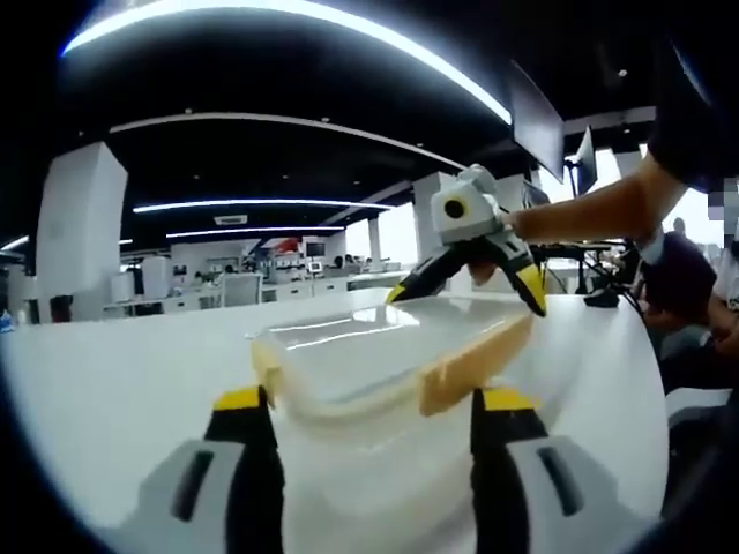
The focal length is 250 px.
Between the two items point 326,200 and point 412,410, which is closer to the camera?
point 412,410

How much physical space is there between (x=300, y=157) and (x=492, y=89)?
115.02 inches

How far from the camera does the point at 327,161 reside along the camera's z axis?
3.663 meters

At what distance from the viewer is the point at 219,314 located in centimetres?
73.4

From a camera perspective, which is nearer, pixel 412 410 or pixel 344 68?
pixel 412 410

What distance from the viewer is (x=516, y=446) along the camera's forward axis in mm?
50

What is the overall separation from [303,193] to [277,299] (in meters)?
3.309

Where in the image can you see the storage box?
[387,375]

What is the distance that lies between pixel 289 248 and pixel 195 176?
275.1 cm

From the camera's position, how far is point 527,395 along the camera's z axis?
16.0 cm

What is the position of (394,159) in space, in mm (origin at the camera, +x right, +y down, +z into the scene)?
(346, -2035, 3912)

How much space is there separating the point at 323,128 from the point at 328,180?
66.72 inches

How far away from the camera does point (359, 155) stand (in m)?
3.648

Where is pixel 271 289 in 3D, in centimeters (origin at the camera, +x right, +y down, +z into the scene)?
(-104.9, 13.2, 233.7)

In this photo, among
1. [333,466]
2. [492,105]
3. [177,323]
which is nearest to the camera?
[333,466]

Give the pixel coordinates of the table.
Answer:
(127, 369)

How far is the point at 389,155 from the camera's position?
12.318ft

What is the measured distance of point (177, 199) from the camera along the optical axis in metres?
3.399

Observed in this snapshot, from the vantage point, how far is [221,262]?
502.6cm
